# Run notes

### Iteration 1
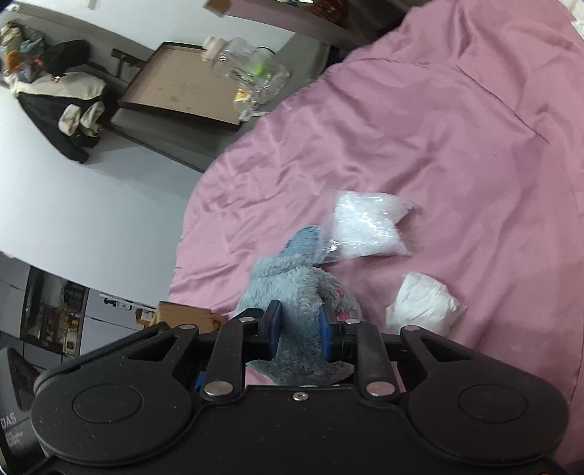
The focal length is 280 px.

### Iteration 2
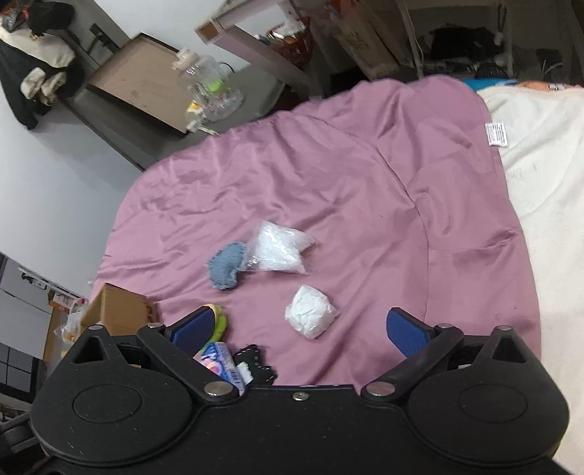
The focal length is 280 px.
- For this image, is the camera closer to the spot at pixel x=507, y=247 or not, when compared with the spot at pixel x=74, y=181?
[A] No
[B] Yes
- B
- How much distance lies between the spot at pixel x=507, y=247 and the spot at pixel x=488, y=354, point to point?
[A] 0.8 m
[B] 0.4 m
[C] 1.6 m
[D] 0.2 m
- D
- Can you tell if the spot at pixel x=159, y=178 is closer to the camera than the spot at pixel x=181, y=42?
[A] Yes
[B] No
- A
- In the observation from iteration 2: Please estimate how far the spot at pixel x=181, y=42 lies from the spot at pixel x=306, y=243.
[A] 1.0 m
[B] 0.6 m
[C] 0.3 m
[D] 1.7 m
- A
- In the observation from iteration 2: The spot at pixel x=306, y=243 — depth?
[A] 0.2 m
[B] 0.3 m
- B
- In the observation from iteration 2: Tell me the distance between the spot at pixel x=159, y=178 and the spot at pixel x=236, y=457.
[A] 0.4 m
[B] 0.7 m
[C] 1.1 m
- B
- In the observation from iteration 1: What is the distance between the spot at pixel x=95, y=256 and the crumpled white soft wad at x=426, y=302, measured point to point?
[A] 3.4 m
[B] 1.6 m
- B
